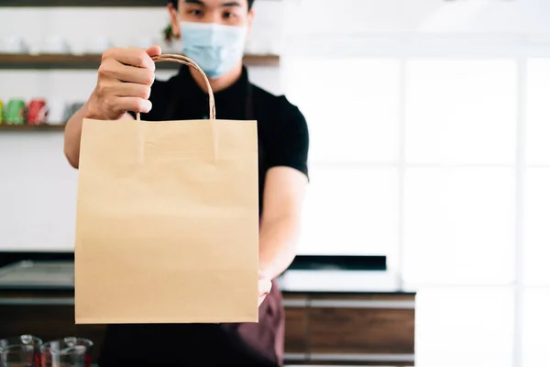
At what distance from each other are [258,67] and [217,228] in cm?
221

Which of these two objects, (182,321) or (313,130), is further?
(313,130)

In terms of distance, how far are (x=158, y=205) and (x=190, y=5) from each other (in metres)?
0.94

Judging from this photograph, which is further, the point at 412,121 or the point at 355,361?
the point at 412,121

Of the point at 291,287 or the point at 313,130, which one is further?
the point at 313,130

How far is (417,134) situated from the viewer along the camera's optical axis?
9.84ft

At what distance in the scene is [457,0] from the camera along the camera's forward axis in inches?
112

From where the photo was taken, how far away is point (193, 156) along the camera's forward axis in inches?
24.0

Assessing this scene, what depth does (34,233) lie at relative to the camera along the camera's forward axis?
8.89 ft

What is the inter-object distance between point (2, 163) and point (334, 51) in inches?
85.0

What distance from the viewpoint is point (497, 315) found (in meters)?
3.13

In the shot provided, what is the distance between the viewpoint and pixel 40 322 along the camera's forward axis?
80.0 inches

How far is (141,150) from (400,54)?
104 inches

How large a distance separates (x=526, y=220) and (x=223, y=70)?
2.52m

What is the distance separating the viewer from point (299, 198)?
124 centimetres

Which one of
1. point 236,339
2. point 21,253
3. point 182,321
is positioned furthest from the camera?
point 21,253

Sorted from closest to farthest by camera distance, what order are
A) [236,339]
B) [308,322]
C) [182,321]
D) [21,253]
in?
[182,321], [236,339], [308,322], [21,253]

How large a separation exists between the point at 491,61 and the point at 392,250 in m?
1.41

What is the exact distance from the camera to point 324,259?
2.71m

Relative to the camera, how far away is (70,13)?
2.67m

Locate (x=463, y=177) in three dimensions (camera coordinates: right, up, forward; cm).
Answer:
(127, 4, 306)

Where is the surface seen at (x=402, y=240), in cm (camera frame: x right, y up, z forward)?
(85, -38, 300)

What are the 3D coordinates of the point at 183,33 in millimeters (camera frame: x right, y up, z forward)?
(-294, 483, 1458)
